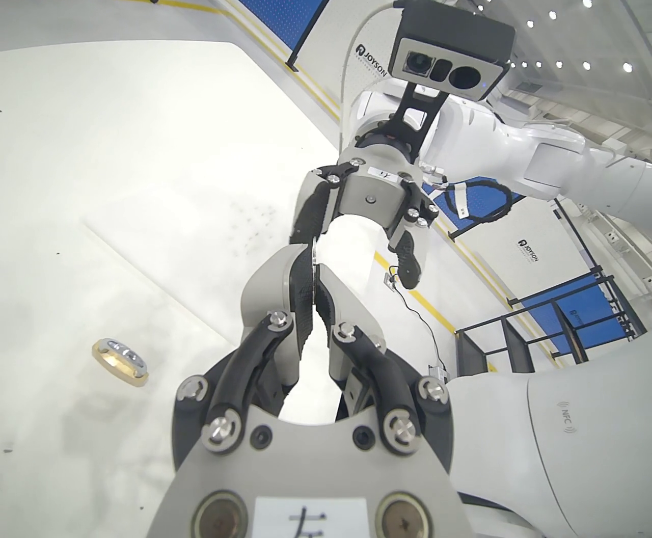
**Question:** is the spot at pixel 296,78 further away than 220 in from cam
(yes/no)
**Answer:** no

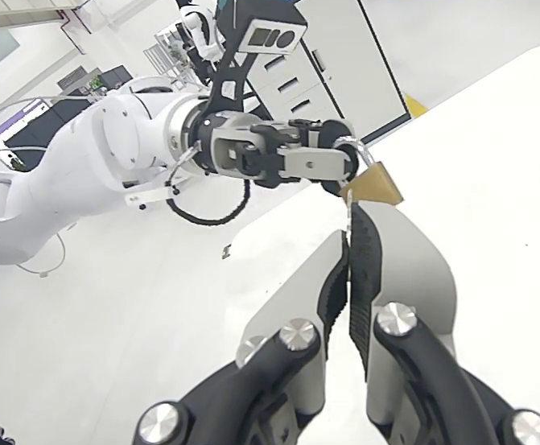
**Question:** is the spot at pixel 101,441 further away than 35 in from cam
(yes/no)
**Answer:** yes

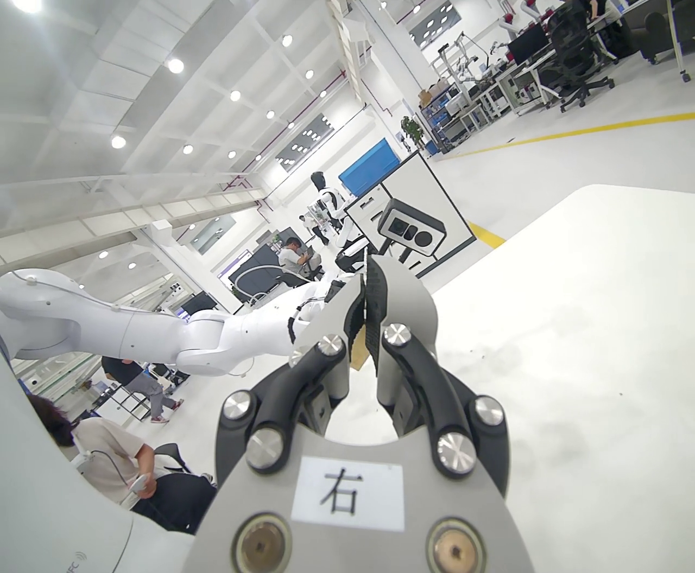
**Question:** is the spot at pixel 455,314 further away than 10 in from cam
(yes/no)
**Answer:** yes

